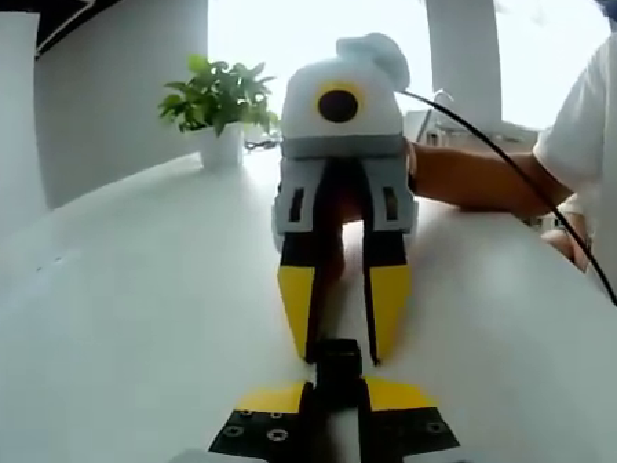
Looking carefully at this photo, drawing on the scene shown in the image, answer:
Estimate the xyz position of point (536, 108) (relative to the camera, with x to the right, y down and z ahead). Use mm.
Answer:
(1877, -1073, 1720)

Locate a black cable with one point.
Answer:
(569, 230)

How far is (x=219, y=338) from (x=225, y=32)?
7.855ft

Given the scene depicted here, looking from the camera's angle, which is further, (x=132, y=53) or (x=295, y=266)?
(x=132, y=53)

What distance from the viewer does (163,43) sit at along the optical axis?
181.6 centimetres

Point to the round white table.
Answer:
[79, 342]

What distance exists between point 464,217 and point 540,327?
0.681 ft

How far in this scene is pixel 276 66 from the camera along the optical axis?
6.320ft

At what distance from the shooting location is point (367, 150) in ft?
0.614

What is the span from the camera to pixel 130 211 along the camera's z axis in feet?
1.604

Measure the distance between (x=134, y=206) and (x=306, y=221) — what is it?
0.505 m

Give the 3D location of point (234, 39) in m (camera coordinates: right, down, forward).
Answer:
(-0.588, -1.485, 1.847)

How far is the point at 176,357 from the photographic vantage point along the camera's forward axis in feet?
0.496

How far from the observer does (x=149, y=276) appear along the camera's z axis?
0.810 ft

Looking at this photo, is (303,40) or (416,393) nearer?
(416,393)

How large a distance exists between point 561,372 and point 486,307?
73 mm

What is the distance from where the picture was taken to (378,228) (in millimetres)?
164

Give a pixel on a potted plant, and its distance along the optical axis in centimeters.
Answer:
(216, 105), 71.7 centimeters

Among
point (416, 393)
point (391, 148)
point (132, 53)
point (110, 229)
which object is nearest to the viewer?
point (416, 393)

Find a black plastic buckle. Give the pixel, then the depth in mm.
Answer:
(336,363), 129 mm

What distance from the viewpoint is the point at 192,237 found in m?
0.326
